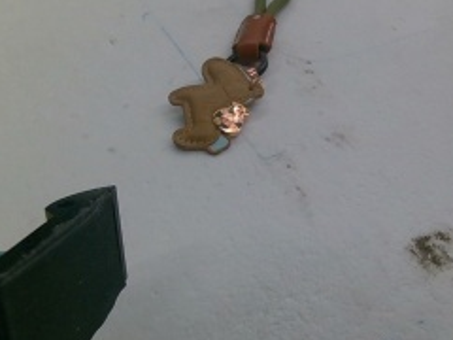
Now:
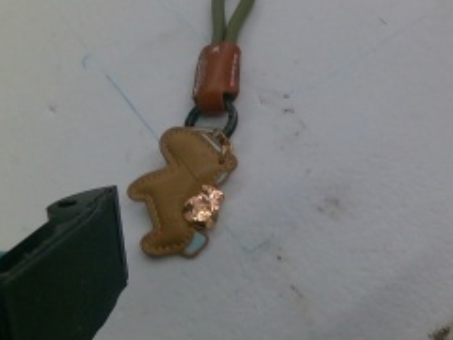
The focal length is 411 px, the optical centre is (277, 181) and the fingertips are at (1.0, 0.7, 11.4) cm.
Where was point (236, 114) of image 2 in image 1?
[267, 62]
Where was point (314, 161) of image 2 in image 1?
[326, 107]
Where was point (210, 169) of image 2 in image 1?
[241, 91]
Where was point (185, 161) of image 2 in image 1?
[222, 81]
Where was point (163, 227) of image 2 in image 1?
[194, 126]
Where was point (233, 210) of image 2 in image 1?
[253, 128]
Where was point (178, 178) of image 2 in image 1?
[213, 93]
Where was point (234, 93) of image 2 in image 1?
[268, 47]
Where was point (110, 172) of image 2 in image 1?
[154, 90]
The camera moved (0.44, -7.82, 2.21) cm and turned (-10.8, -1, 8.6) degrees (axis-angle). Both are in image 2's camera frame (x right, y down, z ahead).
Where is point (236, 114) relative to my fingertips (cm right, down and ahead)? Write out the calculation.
In image 1: (267, 62)
Lens distortion: small
With the camera's turn undone = (267, 62) rotated by (10.8, 1, -8.6) degrees = (249, -25)
Parallax in y = -25 - 114 = -139 px
Pixels from centre = -25 - 181 = -206 px
Depth = (focal length × move down - pixels from centre × move ahead) / parallax = (411 × (-7.82) - (-206) × 2.21) / (-139) = (-3214.02 - (-455.26)) / (-139) = -2758.76 / (-139) = 19.8 cm
Right of the camera = (x - centre x) × depth / focal length = (236 - 277) × 19.8 / 411 = -2.0 cm
Down from the camera = (y - centre y) × depth / focal length = (114 - 181) × 19.8 / 411 = -3.2 cm
Offset = (right, down, depth) - fingertips = (-2.0, -3.2, 19.8) - (1.0, 0.7, 11.4) = (-3.0, -3.9, 8.4) cm
If I closed now, would that point be between the fingertips? no
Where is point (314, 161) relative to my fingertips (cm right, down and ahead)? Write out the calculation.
In image 1: (326, 107)
Lens distortion: small
With the camera's turn undone = (326, 107) rotated by (10.8, 1, -8.6) degrees = (318, 16)
Parallax in y = 16 - 161 = -145 px
Pixels from centre = 16 - 181 = -165 px
Depth = (focal length × move down - pixels from centre × move ahead) / parallax = (411 × (-7.82) - (-165) × 2.21) / (-145) = (-3214.02 - (-364.65)) / (-145) = -2849.37 / (-145) = 19.7 cm
Right of the camera = (x - centre x) × depth / focal length = (314 - 277) × 19.7 / 411 = 1.8 cm
Down from the camera = (y - centre y) × depth / focal length = (161 - 181) × 19.7 / 411 = -1.0 cm
Offset = (right, down, depth) - fingertips = (1.8, -1.0, 19.7) - (1.0, 0.7, 11.4) = (0.8, -1.7, 8.3) cm
If I closed now, would that point be between the fingertips? no
